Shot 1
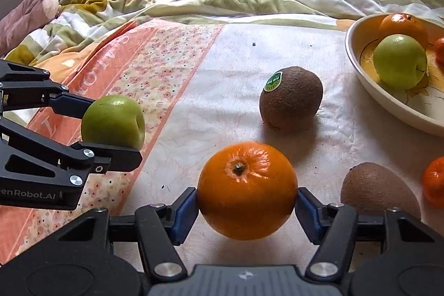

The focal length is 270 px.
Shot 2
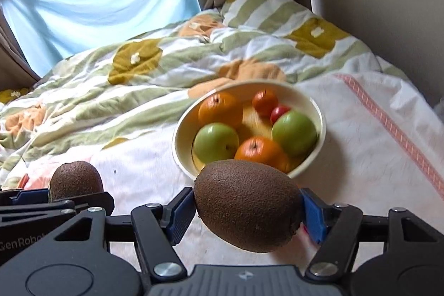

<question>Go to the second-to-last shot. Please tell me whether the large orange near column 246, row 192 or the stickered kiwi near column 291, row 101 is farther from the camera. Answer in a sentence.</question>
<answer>My answer is the stickered kiwi.</answer>
